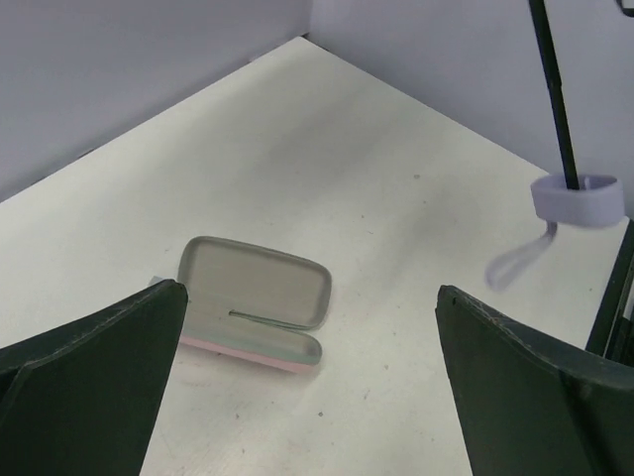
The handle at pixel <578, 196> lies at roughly 10.3 inches from the camera.
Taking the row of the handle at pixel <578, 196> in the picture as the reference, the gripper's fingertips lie below it.
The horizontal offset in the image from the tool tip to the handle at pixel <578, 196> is 6.3 inches right.
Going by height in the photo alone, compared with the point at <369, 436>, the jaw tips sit higher.
